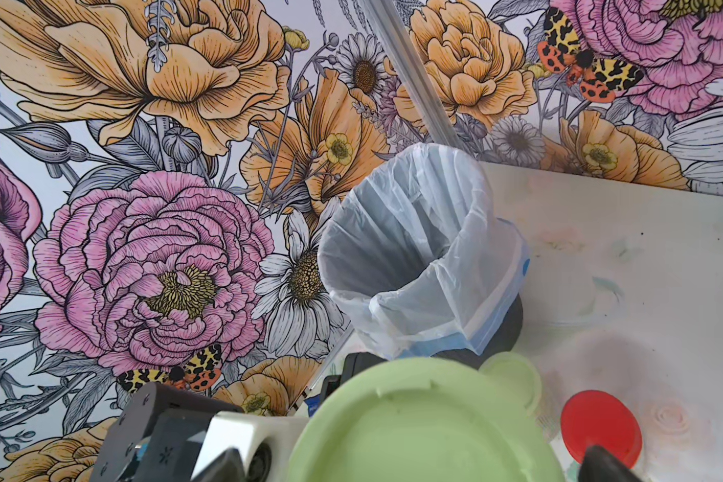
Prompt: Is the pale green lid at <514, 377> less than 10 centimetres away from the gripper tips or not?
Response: no

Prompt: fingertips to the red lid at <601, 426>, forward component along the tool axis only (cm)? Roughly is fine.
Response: 17 centimetres

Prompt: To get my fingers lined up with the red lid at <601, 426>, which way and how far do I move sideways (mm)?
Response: 182 millimetres to the right

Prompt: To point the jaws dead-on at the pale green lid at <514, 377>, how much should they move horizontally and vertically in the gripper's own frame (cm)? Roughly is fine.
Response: 11 centimetres to the right, then 19 centimetres down

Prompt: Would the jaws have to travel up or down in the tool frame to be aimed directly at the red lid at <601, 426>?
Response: down

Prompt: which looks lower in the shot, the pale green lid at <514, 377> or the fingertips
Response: the fingertips

